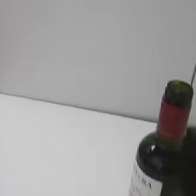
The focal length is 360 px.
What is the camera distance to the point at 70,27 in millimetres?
613

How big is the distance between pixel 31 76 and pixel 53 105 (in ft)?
0.261

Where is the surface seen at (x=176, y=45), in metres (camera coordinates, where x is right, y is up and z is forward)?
(0.133, 0.089, 0.608)

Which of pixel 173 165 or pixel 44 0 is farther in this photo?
pixel 44 0

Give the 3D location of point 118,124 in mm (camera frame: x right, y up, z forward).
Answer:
(37, -48, 676)

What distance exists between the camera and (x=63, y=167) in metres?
0.573

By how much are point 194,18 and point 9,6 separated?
0.315 m

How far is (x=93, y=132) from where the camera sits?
65.7 centimetres

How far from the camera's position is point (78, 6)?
1.942 ft

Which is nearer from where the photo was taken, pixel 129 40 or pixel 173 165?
pixel 173 165

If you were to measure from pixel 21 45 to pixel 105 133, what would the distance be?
221mm

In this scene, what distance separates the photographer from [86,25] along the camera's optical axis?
608mm

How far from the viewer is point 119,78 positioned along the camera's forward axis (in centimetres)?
65.3

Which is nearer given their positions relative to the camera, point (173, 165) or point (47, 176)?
point (173, 165)

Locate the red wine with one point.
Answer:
(156, 174)

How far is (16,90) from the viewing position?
69.2 centimetres

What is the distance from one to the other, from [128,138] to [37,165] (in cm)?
17.1

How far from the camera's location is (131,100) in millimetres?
673
